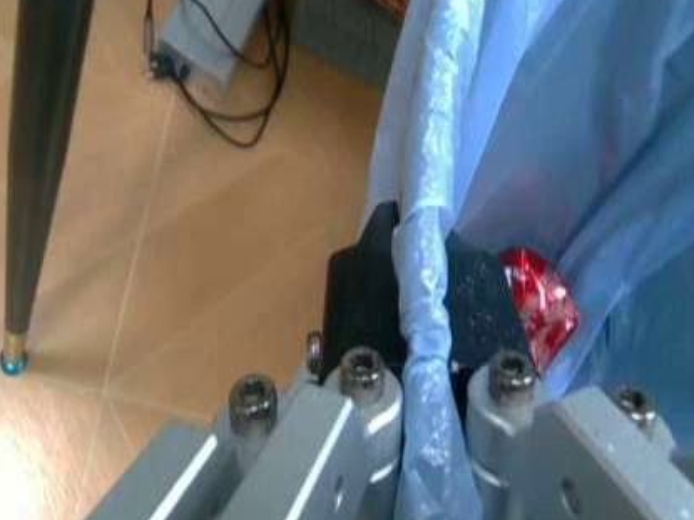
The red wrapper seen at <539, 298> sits 26.3 centimeters from the camera.
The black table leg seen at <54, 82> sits 41.6 centimeters from the camera.
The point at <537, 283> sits 26.5 centimeters from the camera.
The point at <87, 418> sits 76.9 centimeters from the camera.
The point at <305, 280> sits 97.1 centimeters from the camera.
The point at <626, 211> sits 23.7 centimeters from the camera.
